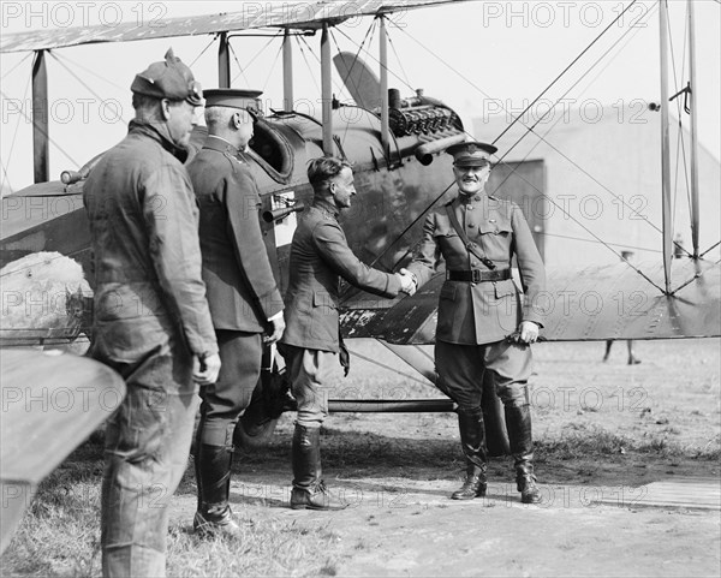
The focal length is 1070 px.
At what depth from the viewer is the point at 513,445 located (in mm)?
6258

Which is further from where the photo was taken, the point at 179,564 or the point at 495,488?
the point at 495,488

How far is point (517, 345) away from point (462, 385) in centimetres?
41

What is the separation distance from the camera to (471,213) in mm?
6520

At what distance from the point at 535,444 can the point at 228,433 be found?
152 inches

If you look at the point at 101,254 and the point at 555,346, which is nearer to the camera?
the point at 101,254

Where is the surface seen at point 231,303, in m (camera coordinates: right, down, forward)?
(-0.63, 0.07, 5.20)

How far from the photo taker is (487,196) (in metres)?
6.60

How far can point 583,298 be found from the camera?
7645 mm

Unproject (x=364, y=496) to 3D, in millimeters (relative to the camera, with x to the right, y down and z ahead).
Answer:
(26, 1267, 6512)

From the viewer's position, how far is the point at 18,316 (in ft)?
20.5

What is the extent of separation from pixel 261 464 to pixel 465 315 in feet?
7.97

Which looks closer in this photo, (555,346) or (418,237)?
(418,237)

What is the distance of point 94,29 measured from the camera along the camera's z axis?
10.1 metres

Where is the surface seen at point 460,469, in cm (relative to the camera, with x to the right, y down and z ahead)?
(71, 127, 754)

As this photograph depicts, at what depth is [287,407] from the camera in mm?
7551

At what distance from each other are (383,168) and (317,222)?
2.64 m

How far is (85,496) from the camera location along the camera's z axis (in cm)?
604

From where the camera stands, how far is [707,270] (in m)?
7.57

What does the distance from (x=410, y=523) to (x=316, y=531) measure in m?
0.55

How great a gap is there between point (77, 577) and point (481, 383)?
9.39ft

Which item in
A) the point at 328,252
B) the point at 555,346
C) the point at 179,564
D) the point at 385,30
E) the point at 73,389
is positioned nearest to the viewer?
the point at 73,389

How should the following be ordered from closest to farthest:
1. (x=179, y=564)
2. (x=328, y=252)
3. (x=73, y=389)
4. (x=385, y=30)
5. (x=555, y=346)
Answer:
1. (x=73, y=389)
2. (x=179, y=564)
3. (x=328, y=252)
4. (x=385, y=30)
5. (x=555, y=346)
